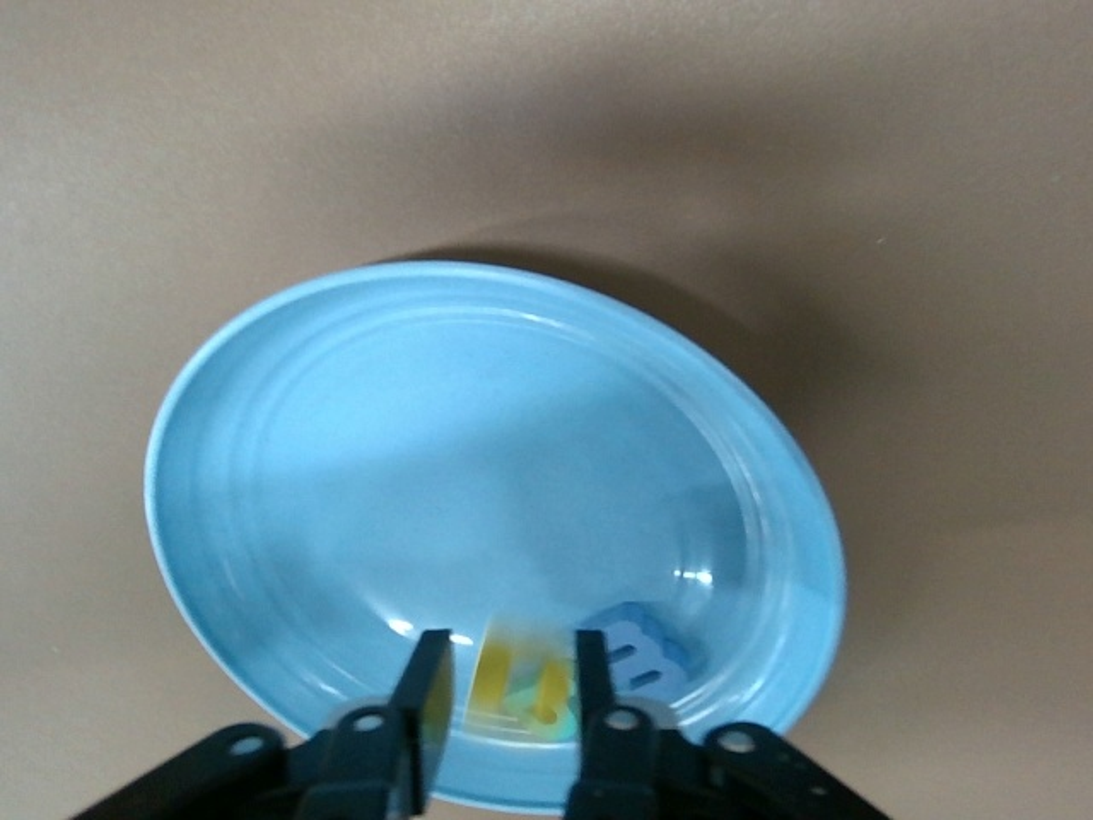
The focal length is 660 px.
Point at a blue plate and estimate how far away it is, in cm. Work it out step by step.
Location: (407, 448)
Edges: (145, 495), (825, 501)
Apparent size = sqrt((825 - 145)**2 + (501 - 495)**2) = 680 px
Real size ~ 18.0 cm
Distance from the camera = focal length * real size / apparent size = 660 * 18.0 / 680 = 17.5 cm
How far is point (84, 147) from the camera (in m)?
0.163
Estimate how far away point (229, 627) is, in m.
0.212
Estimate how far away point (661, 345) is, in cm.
14.6
